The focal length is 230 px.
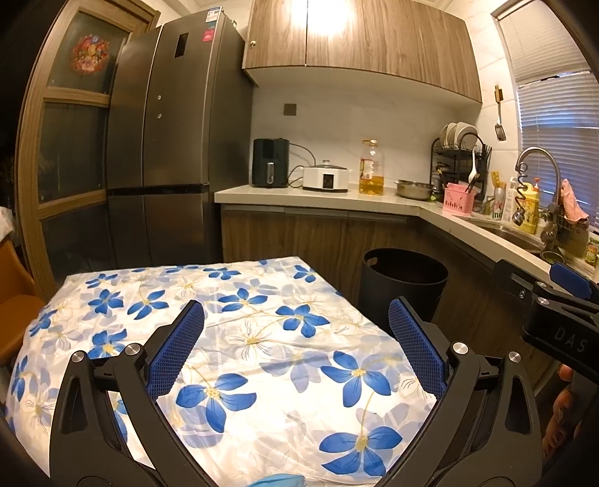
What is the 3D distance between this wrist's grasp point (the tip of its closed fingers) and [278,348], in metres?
0.244

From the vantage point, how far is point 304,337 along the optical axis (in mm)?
360

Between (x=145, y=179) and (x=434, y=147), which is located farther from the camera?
(x=434, y=147)

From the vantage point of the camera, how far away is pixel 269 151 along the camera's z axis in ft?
4.175

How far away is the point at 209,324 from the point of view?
364 millimetres

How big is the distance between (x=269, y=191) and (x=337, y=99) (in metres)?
0.877

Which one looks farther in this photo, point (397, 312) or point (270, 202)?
point (270, 202)

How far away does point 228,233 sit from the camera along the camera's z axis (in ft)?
3.619

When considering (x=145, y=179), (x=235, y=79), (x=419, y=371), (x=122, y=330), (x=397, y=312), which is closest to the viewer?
(x=419, y=371)

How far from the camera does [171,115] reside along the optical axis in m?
0.818

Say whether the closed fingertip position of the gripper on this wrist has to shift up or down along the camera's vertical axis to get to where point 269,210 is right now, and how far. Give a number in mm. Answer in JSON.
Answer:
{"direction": "up", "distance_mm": 165}

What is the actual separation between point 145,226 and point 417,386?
1.249 meters

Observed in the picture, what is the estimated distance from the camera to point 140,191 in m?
0.943

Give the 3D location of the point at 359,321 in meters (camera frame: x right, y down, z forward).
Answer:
(0.126, 0.166, 0.423)

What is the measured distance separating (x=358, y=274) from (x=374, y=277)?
657mm

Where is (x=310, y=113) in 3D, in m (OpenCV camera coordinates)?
(0.094, -0.858, 1.400)

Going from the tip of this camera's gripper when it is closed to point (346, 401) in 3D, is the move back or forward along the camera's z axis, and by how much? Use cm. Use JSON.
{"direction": "forward", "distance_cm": 11.2}

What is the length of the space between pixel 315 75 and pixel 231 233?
106.2cm

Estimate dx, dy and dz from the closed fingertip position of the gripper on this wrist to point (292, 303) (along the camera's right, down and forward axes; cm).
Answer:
(-1.0, 10.3, 33.9)

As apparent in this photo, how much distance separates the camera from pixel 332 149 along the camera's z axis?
1.452 metres

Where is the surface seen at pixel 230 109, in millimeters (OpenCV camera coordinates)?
(-359, -699, 1061)

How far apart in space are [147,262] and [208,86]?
95.1cm

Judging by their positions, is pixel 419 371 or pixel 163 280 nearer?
pixel 419 371

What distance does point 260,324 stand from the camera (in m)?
0.381

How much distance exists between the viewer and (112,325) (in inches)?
11.66

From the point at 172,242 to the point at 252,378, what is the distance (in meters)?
0.932

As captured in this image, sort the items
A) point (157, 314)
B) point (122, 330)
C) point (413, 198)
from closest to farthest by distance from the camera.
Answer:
point (122, 330) < point (157, 314) < point (413, 198)
